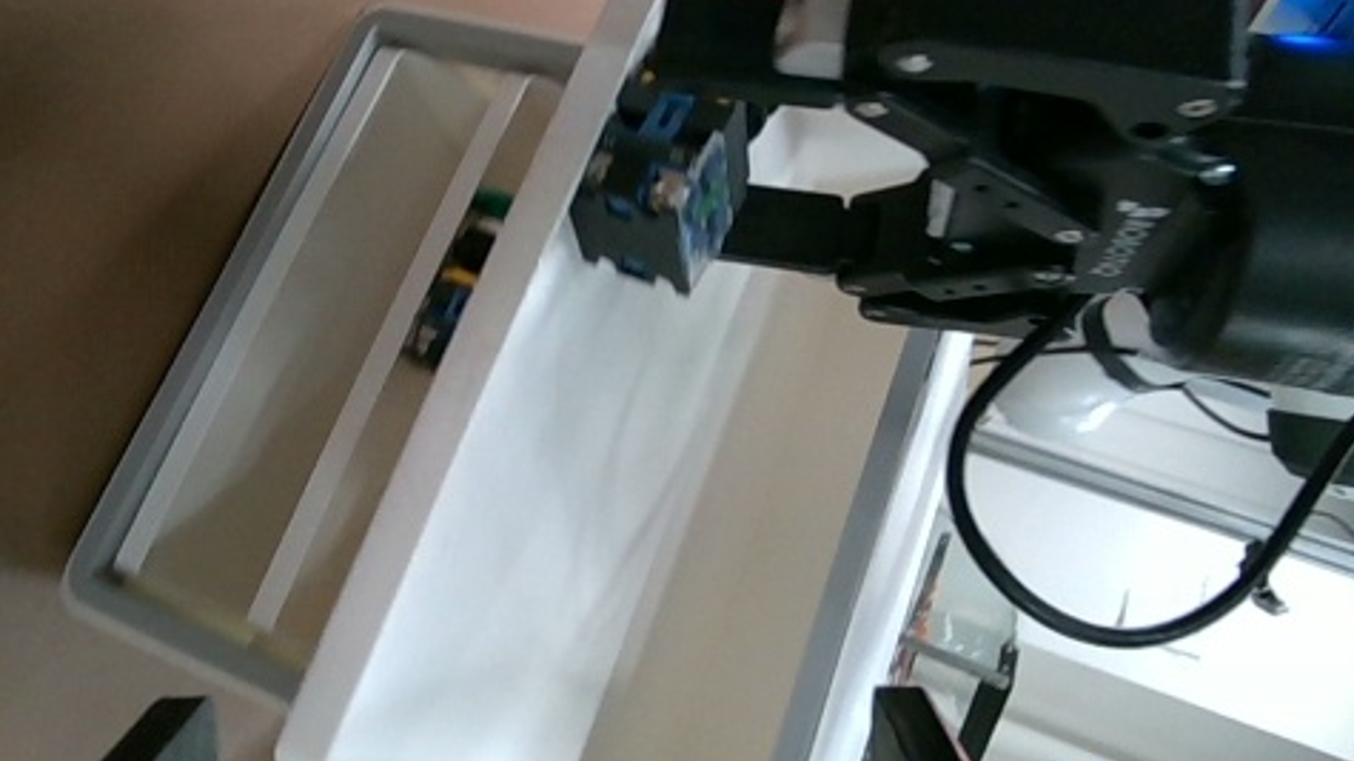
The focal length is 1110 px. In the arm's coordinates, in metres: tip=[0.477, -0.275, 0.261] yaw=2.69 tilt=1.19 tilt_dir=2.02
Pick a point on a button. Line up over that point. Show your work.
Button: pixel (654, 189)
Where the gripper would land: left of the picture
Gap right in the picture ≈ 0.111 m
Gap up in the picture ≈ 0.015 m
Picture right, in the arm's axes = (cos(yaw), sin(yaw)) = (cos(2.69), sin(2.69)) = (-0.900, 0.436)
Picture up, in the arm's axes = (-sin(yaw), cos(yaw)) = (-0.436, -0.900)
Move = gap right × picture right + gap up × picture up = 0.111 × (-0.900, 0.436) + 0.015 × (-0.436, -0.900) = (-0.106, 0.035) m
Goal = tip + move = (0.477, -0.275) + (-0.106, 0.035) = (0.371, -0.240) m
Distance to move = √((-0.106)² + 0.035²) = 0.112 m
Lined up to begin with (within 0.02 m)? 0.112 ≥ 0.02, so no
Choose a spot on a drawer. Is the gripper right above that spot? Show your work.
Drawer: pixel (557, 742)
Where the gripper would land: left of the picture
Gap right in the picture ≈ 0.075 m
Gap up in the picture ≈ -0.179 m
Picture right, in the arm's axes = (cos(yaw), sin(yaw)) = (cos(2.69), sin(2.69)) = (-0.900, 0.436)
Picture up, in the arm's axes = (-sin(yaw), cos(yaw)) = (-0.436, -0.900)
Move = gap right × picture right + gap up × picture up = 0.075 × (-0.900, 0.436) + (-0.179) × (-0.436, -0.900) = (0.011, 0.194) m
Goal = tip + move = (0.477, -0.275) + (0.011, 0.194) = (0.488, -0.081) m
Distance to move = √(0.011² + 0.194²) = 0.194 m
Lined up (within 0.02 m)? 0.194 ≥ 0.02, so no
